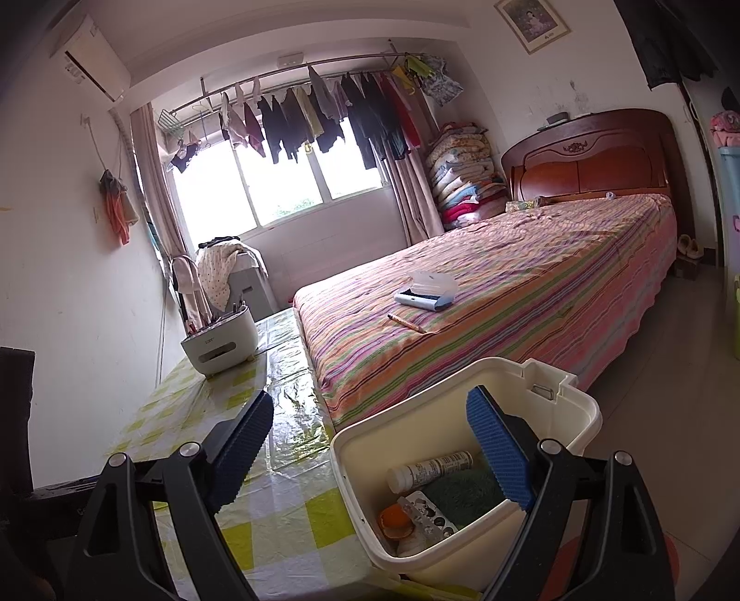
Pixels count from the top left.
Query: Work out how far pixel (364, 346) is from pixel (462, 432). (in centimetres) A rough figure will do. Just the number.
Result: 24
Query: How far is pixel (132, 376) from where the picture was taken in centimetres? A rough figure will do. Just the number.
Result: 85
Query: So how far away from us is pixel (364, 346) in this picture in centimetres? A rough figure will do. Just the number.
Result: 49
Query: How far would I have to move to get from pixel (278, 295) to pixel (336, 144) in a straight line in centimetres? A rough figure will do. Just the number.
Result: 163
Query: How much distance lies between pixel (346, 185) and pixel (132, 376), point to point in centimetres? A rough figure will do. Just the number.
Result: 276
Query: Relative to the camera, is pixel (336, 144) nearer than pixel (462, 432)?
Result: no
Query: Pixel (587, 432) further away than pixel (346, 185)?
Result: no
